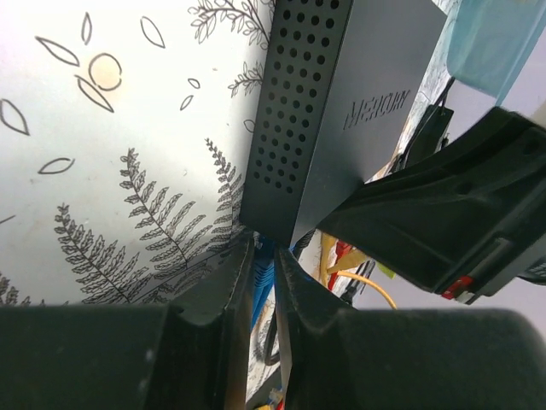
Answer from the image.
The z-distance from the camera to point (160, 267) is 11.0 cm.
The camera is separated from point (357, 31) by 10.5 cm.
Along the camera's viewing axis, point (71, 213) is 7.4 cm out.
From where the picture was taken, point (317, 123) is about 11.0 cm away.
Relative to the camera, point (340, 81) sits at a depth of 11.0 cm.
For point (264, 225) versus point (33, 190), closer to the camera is point (33, 190).
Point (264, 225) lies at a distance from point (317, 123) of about 4.7 cm.
